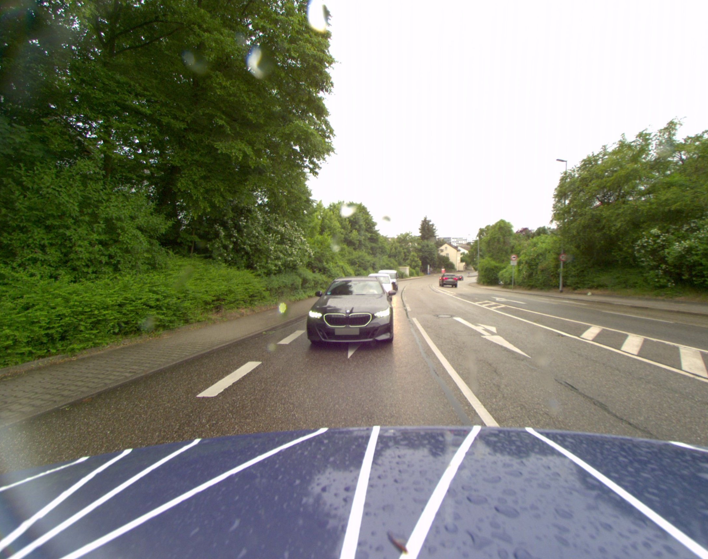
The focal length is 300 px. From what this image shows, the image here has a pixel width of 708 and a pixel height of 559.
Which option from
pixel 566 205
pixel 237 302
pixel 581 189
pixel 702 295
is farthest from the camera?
pixel 566 205

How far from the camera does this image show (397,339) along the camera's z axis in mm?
7576

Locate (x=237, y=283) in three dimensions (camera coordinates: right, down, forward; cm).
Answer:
(-399, 14, 1071)

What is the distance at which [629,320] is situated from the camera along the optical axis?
392 inches

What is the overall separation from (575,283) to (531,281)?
6.34 m

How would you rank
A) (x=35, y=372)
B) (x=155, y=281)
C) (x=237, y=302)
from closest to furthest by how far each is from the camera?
1. (x=35, y=372)
2. (x=155, y=281)
3. (x=237, y=302)

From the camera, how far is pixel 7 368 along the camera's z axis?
5.00 meters

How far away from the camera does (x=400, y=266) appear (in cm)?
7696

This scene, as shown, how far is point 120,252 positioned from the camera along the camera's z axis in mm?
6955

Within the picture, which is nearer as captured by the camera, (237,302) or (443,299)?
(237,302)

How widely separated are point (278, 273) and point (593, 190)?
19117 mm

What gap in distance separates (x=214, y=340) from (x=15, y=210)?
4.24 metres

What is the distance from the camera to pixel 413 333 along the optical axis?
8283mm

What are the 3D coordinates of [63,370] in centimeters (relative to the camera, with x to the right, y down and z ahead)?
(-491, 155, 550)

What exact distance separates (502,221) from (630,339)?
44083 millimetres

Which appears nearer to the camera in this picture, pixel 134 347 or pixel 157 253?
pixel 134 347

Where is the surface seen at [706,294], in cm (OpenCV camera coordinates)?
(1634, 70, 1249)

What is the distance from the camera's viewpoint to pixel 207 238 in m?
15.1

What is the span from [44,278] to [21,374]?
1929 millimetres

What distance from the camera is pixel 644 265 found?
1464cm

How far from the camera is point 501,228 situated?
4586 cm

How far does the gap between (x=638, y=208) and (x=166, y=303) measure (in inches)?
830

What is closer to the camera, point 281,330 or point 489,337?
point 489,337
